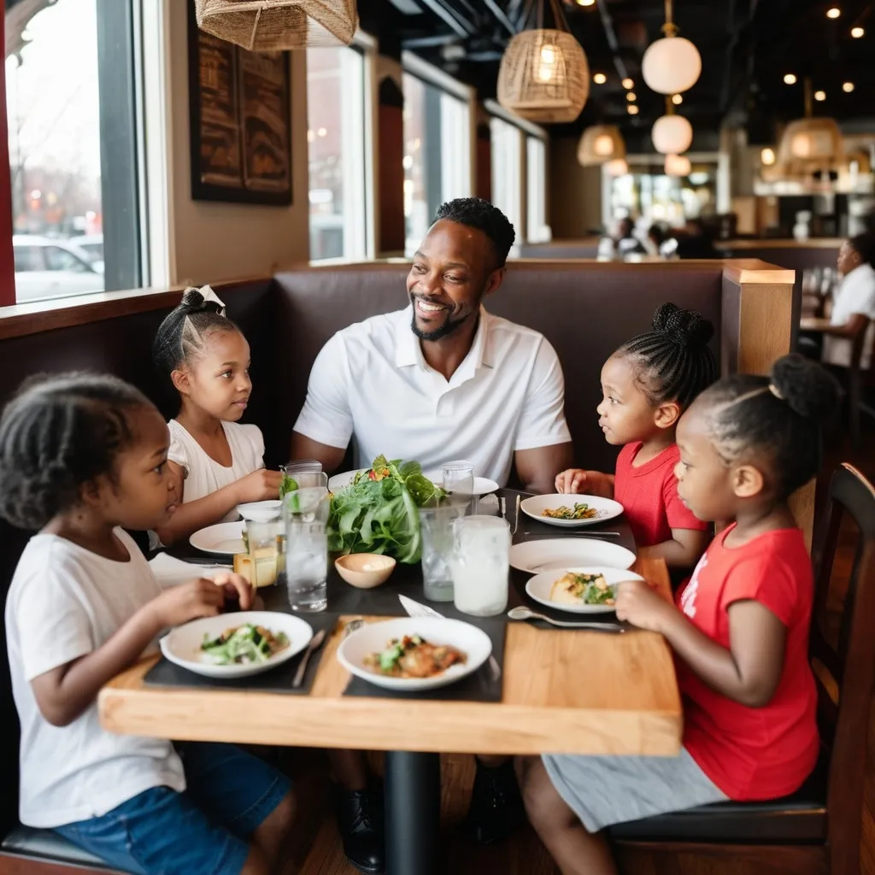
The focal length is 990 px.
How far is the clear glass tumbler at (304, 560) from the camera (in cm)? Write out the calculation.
Edge pixels: (306, 521), (306, 612)
True size ≈ 13.6 cm
Size in pixels = 612 − 521 = 91 px
Distance from the camera = focal length × true size / size in pixels = 990 × 13.6 / 91 = 148.0 cm
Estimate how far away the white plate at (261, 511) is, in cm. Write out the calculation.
Edge pixels: (238, 514), (281, 507)
True size ≈ 8.3 cm
Size in pixels = √((281 − 238)² + (514 − 507)²) = 44 px
Distance from the camera = focal length × true size / size in pixels = 990 × 8.3 / 44 = 186.8 cm
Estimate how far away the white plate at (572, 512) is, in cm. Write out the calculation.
Edge pixels: (520, 508), (623, 511)
True size ≈ 21.0 cm
Size in pixels = √((623 − 520)² + (511 − 508)²) = 103 px
Distance from the camera = focal length × true size / size in pixels = 990 × 21.0 / 103 = 201.8 cm
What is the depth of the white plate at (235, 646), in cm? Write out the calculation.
Edge pixels: (164, 657), (311, 627)
True size ≈ 20.1 cm
Size in pixels = √((311 − 164)² + (657 − 627)²) = 150 px
Distance from the camera = focal length × true size / size in pixels = 990 × 20.1 / 150 = 132.7 cm
